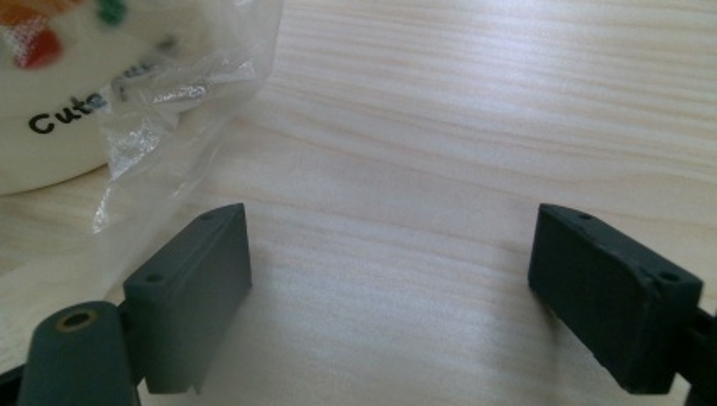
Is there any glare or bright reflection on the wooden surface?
Yes, there is a bright, pale patch of reflected light toward the top right of the wooden surface.
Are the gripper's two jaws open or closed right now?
Open, with a gap between them
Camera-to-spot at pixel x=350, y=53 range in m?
0.154m
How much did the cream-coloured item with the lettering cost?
I can't tell what it cost, since a photo doesn't show its price.
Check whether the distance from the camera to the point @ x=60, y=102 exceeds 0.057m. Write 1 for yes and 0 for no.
1
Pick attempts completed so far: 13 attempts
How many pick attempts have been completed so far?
So far, 13 pick attempts have been completed.
